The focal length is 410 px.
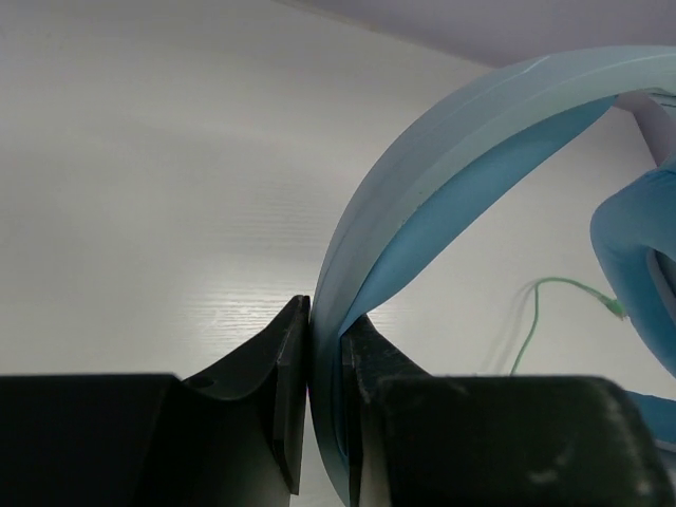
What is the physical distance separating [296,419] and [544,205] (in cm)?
51.7

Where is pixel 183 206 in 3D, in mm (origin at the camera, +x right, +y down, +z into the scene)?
(-126, -42, 328)

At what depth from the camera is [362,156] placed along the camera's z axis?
429 millimetres

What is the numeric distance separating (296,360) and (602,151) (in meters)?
0.720

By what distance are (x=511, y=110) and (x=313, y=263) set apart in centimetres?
27.8

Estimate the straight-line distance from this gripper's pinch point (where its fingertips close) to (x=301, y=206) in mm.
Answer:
235

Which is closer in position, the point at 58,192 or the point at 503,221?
the point at 58,192

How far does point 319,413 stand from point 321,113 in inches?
14.59

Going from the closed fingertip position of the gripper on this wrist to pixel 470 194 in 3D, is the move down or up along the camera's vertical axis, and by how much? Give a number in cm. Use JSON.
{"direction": "up", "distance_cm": 3.2}

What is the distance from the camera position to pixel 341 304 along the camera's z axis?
102mm

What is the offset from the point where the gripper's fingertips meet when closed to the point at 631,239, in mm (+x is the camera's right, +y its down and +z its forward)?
(113, -24, 1)

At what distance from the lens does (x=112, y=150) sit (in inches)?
12.65

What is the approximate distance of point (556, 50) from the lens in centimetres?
61.0

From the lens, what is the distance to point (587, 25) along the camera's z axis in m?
0.577

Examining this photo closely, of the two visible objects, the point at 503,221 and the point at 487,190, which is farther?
the point at 503,221

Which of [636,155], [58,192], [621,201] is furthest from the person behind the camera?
[636,155]

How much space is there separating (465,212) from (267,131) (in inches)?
12.64

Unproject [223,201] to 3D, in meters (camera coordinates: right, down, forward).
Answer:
(-0.098, -0.049, 0.344)

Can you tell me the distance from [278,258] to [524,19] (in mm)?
491

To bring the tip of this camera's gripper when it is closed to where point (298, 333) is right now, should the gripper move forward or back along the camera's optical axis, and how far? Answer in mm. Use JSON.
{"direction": "back", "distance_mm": 41}

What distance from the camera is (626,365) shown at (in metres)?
0.474

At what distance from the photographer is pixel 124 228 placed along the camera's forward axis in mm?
302

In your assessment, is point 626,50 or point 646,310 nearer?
point 626,50

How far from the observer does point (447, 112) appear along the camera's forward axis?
0.101m

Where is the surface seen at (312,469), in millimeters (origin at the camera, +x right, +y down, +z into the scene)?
(-21, 149, 292)

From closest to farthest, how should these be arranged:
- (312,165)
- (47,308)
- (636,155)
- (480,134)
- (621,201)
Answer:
(480,134), (621,201), (47,308), (312,165), (636,155)

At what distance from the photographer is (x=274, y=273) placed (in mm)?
338
